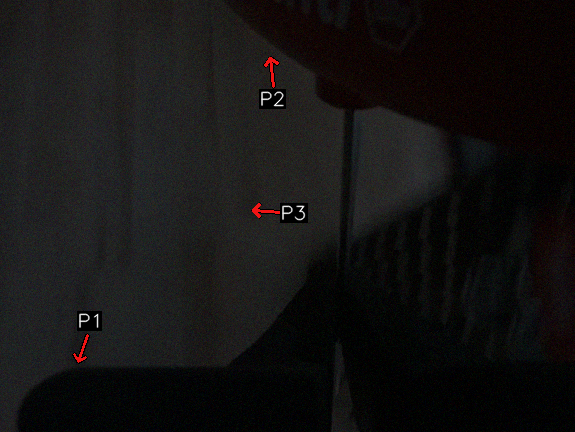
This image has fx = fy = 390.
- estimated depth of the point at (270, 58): 20 inches
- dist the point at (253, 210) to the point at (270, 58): 9 inches
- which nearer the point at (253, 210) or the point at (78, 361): the point at (78, 361)
